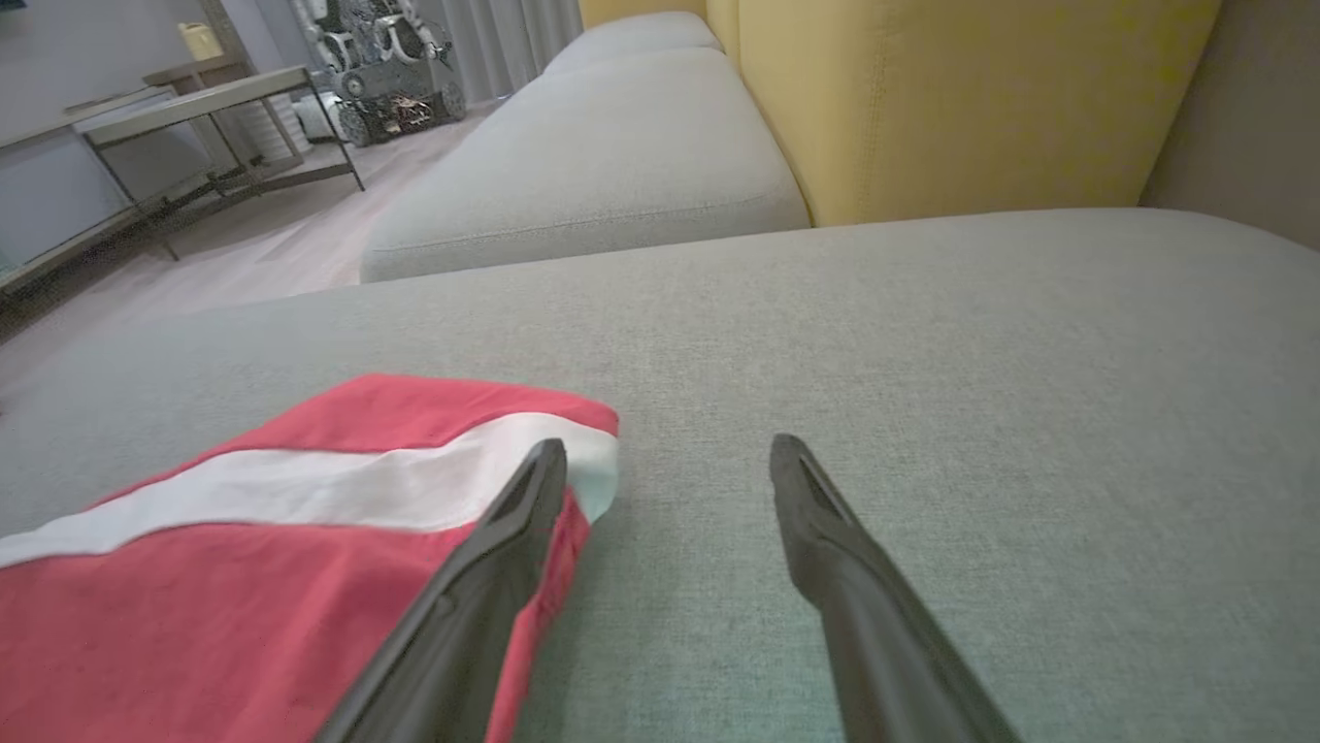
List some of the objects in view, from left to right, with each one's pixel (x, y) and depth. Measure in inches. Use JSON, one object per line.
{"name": "red and white cloth", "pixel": [234, 593], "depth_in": 5.4}
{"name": "wheeled robot", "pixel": [392, 76], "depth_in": 111.1}

